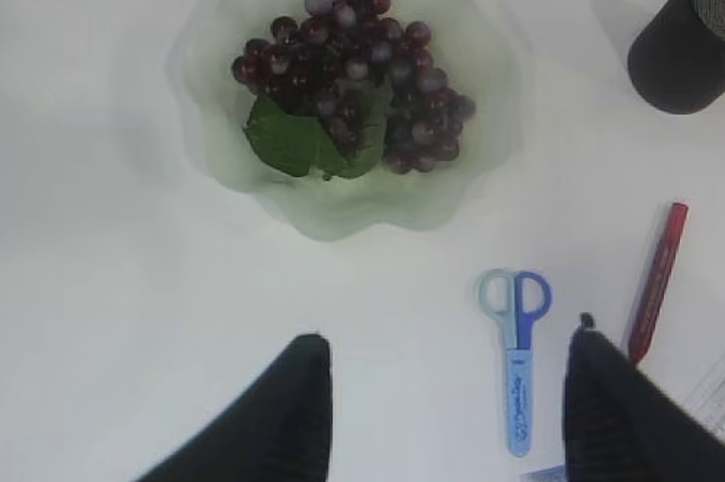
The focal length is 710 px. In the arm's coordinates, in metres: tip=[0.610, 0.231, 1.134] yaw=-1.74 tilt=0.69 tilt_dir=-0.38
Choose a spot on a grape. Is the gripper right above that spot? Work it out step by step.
Grape: at (352, 74)
Where the gripper would land: (343, 407)
Gap right in the image: about -0.007 m
Gap up in the image: about 0.220 m
Image right, in the arm's axes = (cos(yaw), sin(yaw)) = (cos(-1.74), sin(-1.74)) = (-0.168, -0.986)
Image up, in the arm's axes = (-sin(yaw), cos(yaw)) = (0.986, -0.168)
Move = gap right * image right + gap up * image up = -0.007 * (-0.168, -0.986) + 0.220 * (0.986, -0.168) = (0.218, -0.030) m
New position = tip + move = (0.610, 0.231) + (0.218, -0.030) = (0.828, 0.201) m
Distance to move = sqrt(0.218^2 + (-0.030)^2) = 0.220 m
Lined up (within 0.02 m)? 0.220 >= 0.02, so no
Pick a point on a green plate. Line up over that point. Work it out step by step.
Green plate: at (211, 45)
Where the gripper would land: (343, 407)
Gap right in the image: about -0.101 m
Gap up in the image: about 0.226 m
Image right, in the arm's axes = (cos(yaw), sin(yaw)) = (cos(-1.74), sin(-1.74)) = (-0.168, -0.986)
Image up, in the arm's axes = (-sin(yaw), cos(yaw)) = (0.986, -0.168)
Move = gap right * image right + gap up * image up = -0.101 * (-0.168, -0.986) + 0.226 * (0.986, -0.168) = (0.240, 0.062) m
New position = tip + move = (0.610, 0.231) + (0.240, 0.062) = (0.850, 0.293) m
Distance to move = sqrt(0.240^2 + 0.062^2) = 0.248 m
Lined up already (within 0.02 m)? 0.248 >= 0.02, so no
